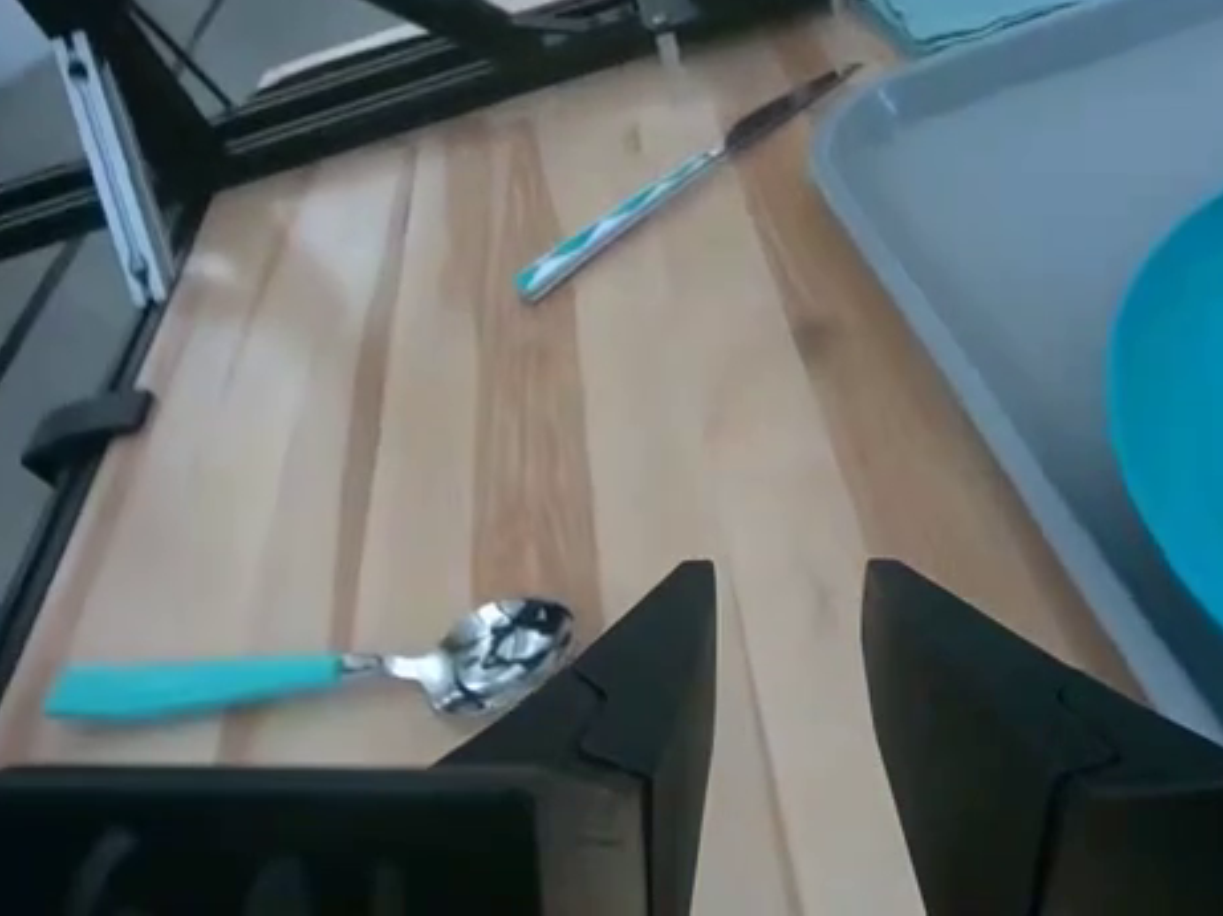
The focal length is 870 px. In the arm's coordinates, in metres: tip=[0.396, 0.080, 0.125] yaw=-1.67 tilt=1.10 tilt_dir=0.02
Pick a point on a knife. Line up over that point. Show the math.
Knife: at (558, 264)
Where the gripper would land: (874, 895)
Error right in the picture ≈ -0.112 m
Error up in the picture ≈ 0.272 m
Picture right, in the arm's axes = (cos(yaw), sin(yaw)) = (cos(-1.67), sin(-1.67)) = (-0.099, -0.995)
Picture up, in the arm's axes = (-sin(yaw), cos(yaw)) = (0.995, -0.099)
Move = error right · picture right + error up · picture up = -0.112 · (-0.099, -0.995) + 0.272 · (0.995, -0.099) = (0.282, 0.085) m
New position = tip + move = (0.396, 0.080) + (0.282, 0.085) = (0.678, 0.165) m
Length of the move = √(0.282² + 0.085²) = 0.295 m
Lined up already (within 0.02 m)? 0.295 ≥ 0.02, so no
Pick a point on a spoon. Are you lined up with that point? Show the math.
Spoon: at (505, 646)
Where the gripper would land: (874, 895)
Error right in the picture ≈ -0.101 m
Error up in the picture ≈ 0.069 m
Picture right, in the arm's axes = (cos(yaw), sin(yaw)) = (cos(-1.67), sin(-1.67)) = (-0.099, -0.995)
Picture up, in the arm's axes = (-sin(yaw), cos(yaw)) = (0.995, -0.099)
Move = error right · picture right + error up · picture up = -0.101 · (-0.099, -0.995) + 0.069 · (0.995, -0.099) = (0.079, 0.094) m
New position = tip + move = (0.396, 0.080) + (0.079, 0.094) = (0.475, 0.174) m
Length of the move = √(0.079² + 0.094²) = 0.123 m
Lined up (within 0.02 m)? 0.123 ≥ 0.02, so no
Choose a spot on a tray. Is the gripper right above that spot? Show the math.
Tray: at (1025, 157)
Where the gripper would land: (874, 895)
Error right in the picture ≈ 0.104 m
Error up in the picture ≈ 0.291 m
Picture right, in the arm's axes = (cos(yaw), sin(yaw)) = (cos(-1.67), sin(-1.67)) = (-0.099, -0.995)
Picture up, in the arm's axes = (-sin(yaw), cos(yaw)) = (0.995, -0.099)
Move = error right · picture right + error up · picture up = 0.104 · (-0.099, -0.995) + 0.291 · (0.995, -0.099) = (0.279, -0.132) m
New position = tip + move = (0.396, 0.080) + (0.279, -0.132) = (0.675, -0.052) m
Length of the move = √(0.279² + (-0.132)²) = 0.309 m
Lined up (within 0.02 m)? 0.309 ≥ 0.02, so no
